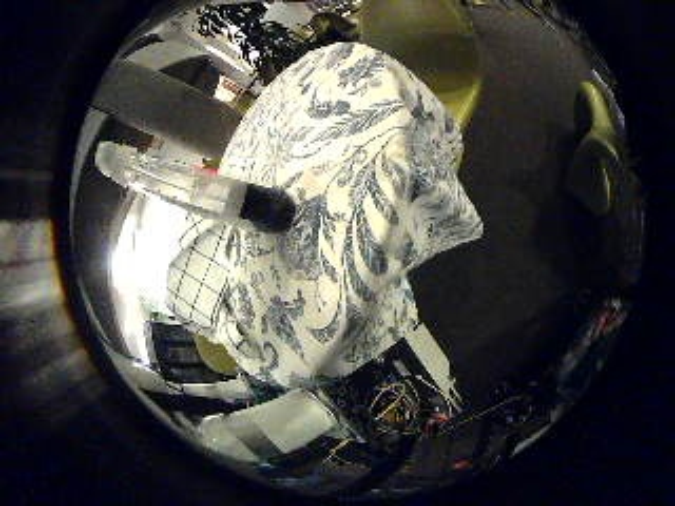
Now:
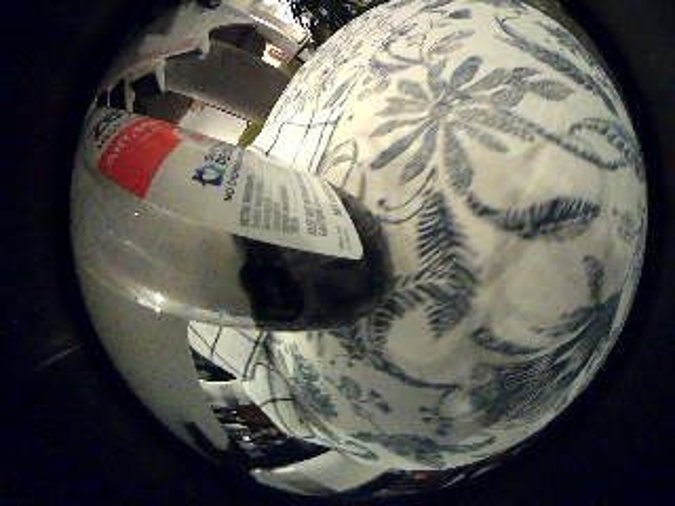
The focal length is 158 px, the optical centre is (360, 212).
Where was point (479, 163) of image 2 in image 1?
[278, 174]
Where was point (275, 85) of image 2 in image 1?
[226, 124]
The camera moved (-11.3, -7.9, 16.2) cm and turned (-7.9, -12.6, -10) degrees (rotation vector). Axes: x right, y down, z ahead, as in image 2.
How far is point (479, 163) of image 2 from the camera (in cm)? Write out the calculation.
In image 1: (278, 174)
Lens distortion: too large to triangulate
Depth by eye ≈ 5.9 cm
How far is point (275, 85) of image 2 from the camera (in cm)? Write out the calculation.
In image 1: (226, 124)
Lens distortion: too large to triangulate
Depth by eye ≈ 112.8 cm
